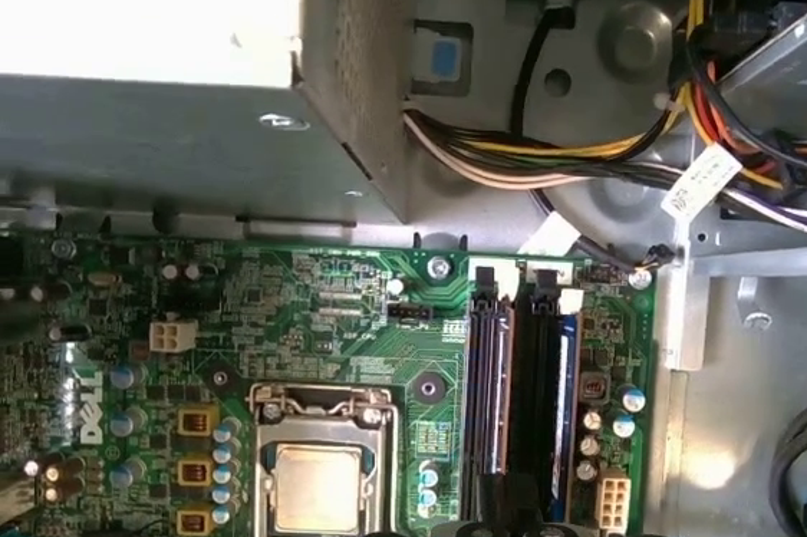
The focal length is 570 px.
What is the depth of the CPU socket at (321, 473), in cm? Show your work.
Physical size ≈ 5.0 cm
Edges: (254, 473), (394, 473)
Size in pixels = 394 − 254 = 140 px
Distance from the camera = focal length × physical size / size in pixels = 570 × 5.0 / 140 = 20.4 cm
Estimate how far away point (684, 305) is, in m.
0.210
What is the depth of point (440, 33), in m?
0.204
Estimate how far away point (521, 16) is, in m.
0.206
